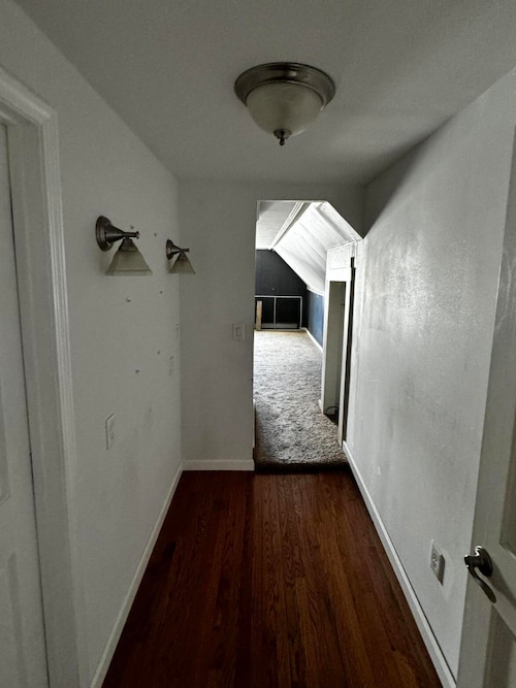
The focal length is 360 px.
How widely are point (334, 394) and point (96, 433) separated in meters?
3.05

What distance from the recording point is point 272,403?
13.9 ft

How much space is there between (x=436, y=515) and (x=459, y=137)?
1.50 metres

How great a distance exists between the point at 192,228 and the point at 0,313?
5.87 feet

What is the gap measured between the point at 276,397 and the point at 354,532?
7.50 ft

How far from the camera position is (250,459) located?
2.91 m

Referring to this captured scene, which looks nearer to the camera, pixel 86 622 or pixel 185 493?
pixel 86 622

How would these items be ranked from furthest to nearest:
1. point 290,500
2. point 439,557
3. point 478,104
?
point 290,500
point 439,557
point 478,104

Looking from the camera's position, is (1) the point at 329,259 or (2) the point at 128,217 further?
(1) the point at 329,259

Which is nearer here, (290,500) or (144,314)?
(144,314)

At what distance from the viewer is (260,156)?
1.85 metres

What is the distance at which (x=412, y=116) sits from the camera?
4.30 ft

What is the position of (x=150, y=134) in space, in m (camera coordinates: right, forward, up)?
(-0.49, 1.59, 0.97)

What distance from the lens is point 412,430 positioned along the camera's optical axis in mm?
1725

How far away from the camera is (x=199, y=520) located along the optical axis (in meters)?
2.34

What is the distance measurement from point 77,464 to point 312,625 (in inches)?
50.4

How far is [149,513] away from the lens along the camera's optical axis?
203 centimetres

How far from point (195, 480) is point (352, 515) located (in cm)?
116

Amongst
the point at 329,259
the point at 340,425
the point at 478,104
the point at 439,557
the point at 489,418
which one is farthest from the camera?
the point at 329,259

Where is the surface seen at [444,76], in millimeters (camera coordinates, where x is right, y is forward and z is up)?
(582, 1023, 836)

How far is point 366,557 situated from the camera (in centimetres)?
206

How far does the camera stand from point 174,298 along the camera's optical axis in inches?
99.2

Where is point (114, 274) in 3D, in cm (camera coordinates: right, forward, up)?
(-53, 132, 26)
